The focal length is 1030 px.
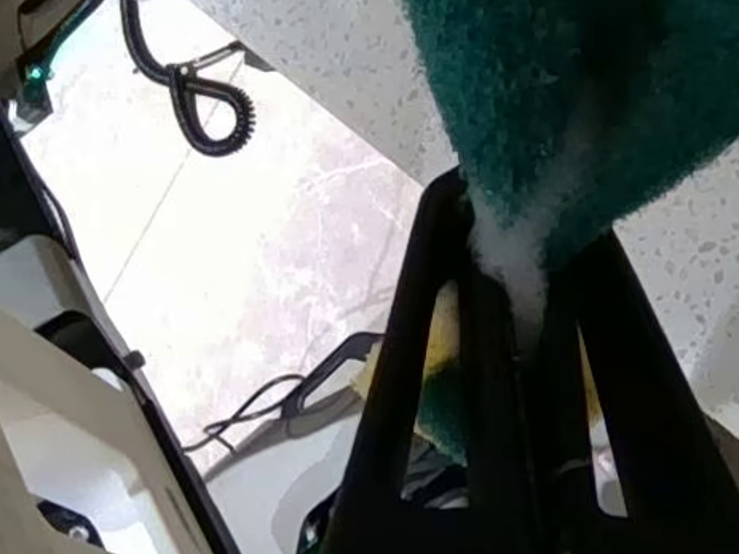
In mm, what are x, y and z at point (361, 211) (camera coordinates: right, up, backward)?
(-12, 99, -1556)

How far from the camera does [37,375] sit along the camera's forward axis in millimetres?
417

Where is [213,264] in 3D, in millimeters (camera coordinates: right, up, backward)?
(-257, 21, -1709)

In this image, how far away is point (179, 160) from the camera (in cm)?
177.5

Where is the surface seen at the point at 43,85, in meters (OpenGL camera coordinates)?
(-0.616, 0.363, -1.958)

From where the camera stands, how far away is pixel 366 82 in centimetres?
43.1

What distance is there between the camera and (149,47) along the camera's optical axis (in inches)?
72.56

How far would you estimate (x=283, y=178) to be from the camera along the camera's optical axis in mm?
1646

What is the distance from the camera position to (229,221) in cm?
170.0

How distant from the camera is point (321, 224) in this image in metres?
1.59

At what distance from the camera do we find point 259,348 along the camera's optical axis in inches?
64.23

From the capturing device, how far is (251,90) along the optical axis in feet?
5.59
